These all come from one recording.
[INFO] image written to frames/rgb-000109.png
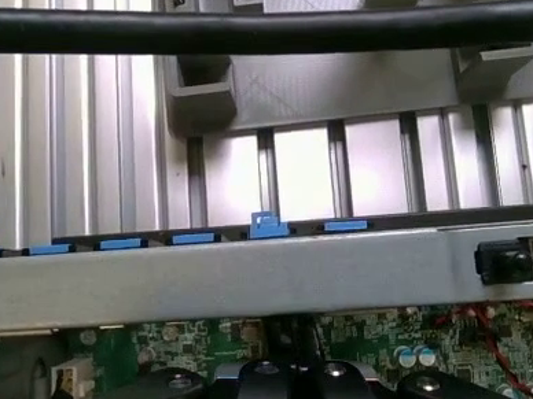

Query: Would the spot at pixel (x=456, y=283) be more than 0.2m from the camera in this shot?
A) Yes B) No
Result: B
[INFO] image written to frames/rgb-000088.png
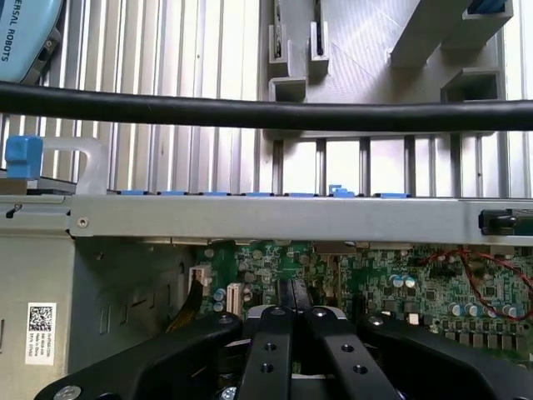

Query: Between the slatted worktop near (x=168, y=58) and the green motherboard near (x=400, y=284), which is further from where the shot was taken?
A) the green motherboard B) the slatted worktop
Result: B
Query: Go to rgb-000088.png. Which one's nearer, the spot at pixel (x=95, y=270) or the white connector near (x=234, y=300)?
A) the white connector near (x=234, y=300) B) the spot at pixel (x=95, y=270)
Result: B
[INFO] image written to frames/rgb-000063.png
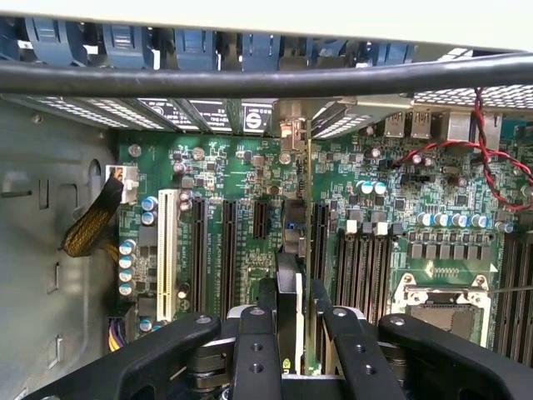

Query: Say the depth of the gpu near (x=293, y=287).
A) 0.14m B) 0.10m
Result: A
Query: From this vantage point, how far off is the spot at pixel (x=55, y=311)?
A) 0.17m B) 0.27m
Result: A
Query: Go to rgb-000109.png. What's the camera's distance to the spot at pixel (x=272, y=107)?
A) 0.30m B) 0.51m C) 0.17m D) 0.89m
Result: A
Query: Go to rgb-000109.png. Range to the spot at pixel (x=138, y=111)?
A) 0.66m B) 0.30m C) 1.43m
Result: B
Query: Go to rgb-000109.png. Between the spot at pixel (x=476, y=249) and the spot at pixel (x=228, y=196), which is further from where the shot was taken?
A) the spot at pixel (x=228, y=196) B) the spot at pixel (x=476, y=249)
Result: A
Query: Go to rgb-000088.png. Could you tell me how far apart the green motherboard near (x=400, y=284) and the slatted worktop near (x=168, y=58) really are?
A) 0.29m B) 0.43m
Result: A
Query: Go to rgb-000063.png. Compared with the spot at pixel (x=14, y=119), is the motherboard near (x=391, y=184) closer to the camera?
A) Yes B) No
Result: B
